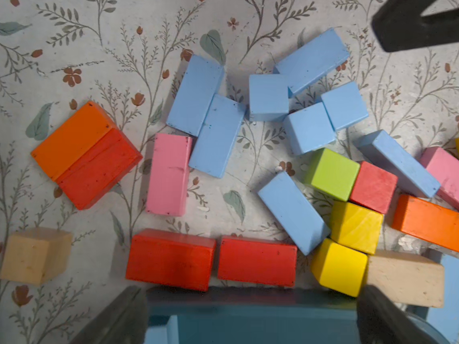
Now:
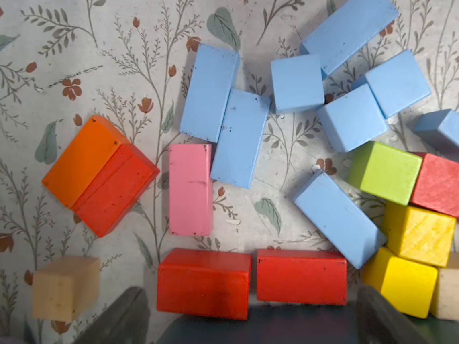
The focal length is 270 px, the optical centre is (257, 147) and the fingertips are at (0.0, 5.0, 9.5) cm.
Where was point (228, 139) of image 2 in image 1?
[207, 134]
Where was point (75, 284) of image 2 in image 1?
[49, 250]
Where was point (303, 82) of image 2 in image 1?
[273, 95]
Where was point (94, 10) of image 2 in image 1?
[104, 15]
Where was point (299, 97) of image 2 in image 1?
[269, 106]
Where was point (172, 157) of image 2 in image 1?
[157, 145]
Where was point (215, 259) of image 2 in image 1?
[183, 239]
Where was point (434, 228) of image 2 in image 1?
[366, 222]
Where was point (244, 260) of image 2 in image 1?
[209, 242]
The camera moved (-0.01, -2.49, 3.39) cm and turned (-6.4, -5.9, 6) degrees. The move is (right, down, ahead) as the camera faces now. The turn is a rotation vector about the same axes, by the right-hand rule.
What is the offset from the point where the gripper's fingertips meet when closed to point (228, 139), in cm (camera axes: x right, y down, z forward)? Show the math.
Match in image 1: (207, 134)
Lens distortion: small
Without the rotation = (207, 134) rotated by (6.4, 5.9, -6) degrees = (232, 108)
Parallax in y = 108 - 139 = -31 px
Pixels from centre = 108 - 147 = -39 px
Depth = (focal length × move down - pixels from centre × move ahead) / parallax = (270 × (-2.49) - (-39) × 3.39) / (-31) = (-672.3 - (-132.21)) / (-31) = -540.09 / (-31) = 17.4 cm
Right of the camera = (x - centre x) × depth / focal length = (228 - 257) × 17.4 / 270 = -1.9 cm
Down from the camera = (y - centre y) × depth / focal length = (139 - 147) × 17.4 / 270 = -0.5 cm
From the fingertips = (right, down, depth) - fingertips = (-1.9, -0.5, 17.4) - (0.0, 5.0, 9.5) = (-1.9, -5.5, 7.9) cm
Would closing now pinch that exact spot? no
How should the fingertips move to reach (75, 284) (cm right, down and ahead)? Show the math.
Match in image 1: (49, 250)
Lens distortion: small
Without the rotation = (49, 250) rotated by (6.4, 5.9, -6) degrees = (106, 229)
Parallax in y = 229 - 284 = -55 px
Pixels from centre = 229 - 147 = 82 px
Depth = (focal length × move down - pixels from centre × move ahead) / parallax = (270 × (-2.49) - 82 × 3.39) / (-55) = (-672.3 - 277.98) / (-55) = -950.28 / (-55) = 17.3 cm
Right of the camera ≈ -11.7 cm
Down from the camera ≈ 8.3 cm
From the fingertips = (right, down, depth) - fingertips = (-11.7, 8.3, 17.3) - (0.0, 5.0, 9.5) = (-11.7, 3.3, 7.8) cm
Would closing now pinch that exact spot? no
